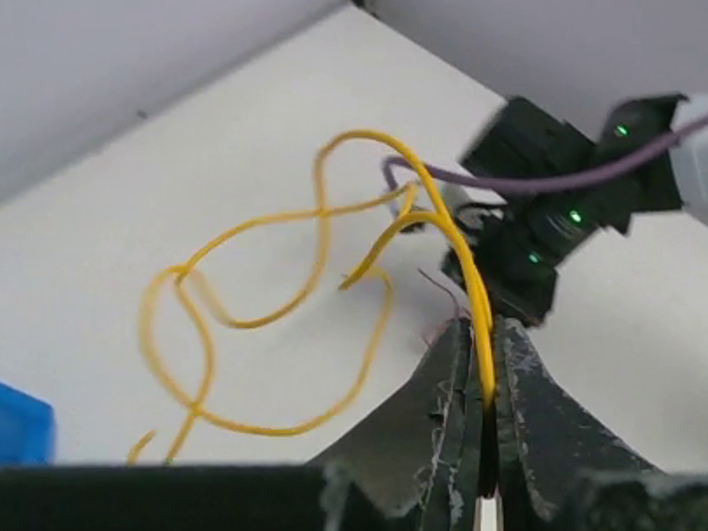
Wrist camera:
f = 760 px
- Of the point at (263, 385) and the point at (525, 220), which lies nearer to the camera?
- The point at (525, 220).
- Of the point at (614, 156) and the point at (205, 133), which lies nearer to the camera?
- The point at (614, 156).
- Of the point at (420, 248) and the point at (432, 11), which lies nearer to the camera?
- The point at (420, 248).
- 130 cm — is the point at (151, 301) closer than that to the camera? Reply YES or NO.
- YES.
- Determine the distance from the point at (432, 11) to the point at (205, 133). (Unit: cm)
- 35.7 cm.
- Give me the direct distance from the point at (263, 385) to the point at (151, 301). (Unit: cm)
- 12.3 cm.
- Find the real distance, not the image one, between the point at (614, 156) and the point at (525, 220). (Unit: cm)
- 10.1 cm.
